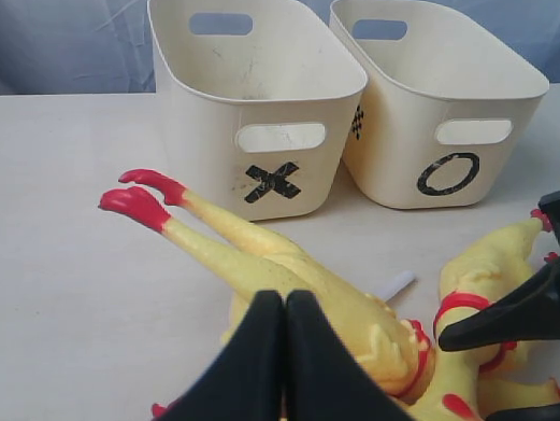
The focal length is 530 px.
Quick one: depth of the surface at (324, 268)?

34.6 centimetres

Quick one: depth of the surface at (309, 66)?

58.4 centimetres

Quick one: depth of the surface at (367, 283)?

48.4 centimetres

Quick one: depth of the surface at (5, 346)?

39.0 centimetres

